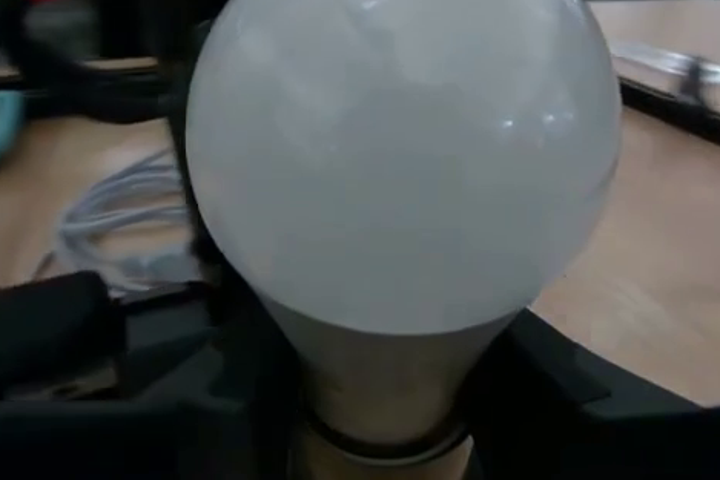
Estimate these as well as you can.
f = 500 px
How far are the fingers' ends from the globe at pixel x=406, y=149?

5.9 cm

